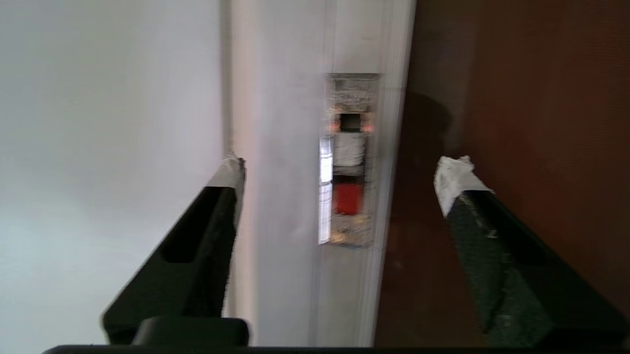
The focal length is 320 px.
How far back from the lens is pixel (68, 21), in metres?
Close to 0.383 metres.
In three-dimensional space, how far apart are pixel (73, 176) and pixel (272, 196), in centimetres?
About 29.7 centimetres, straight-line.
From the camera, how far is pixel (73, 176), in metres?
I'd say 0.438 metres.
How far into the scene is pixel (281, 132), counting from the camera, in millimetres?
Looks like 348 millimetres.
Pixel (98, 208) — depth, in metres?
Its depth is about 0.444 metres.
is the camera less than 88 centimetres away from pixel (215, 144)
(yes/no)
yes
